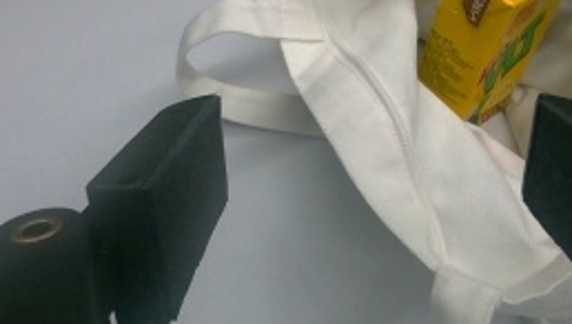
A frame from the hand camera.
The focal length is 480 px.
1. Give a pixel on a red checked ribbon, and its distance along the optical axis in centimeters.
I can't see the red checked ribbon here.
